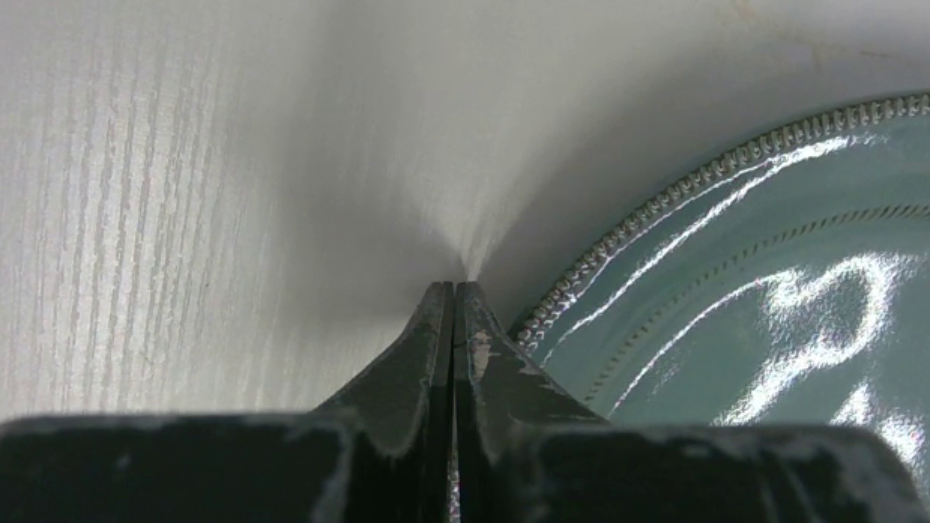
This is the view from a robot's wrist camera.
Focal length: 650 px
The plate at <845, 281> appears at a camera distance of 16.4 centimeters.
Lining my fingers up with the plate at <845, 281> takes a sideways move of 9.9 centimeters right.
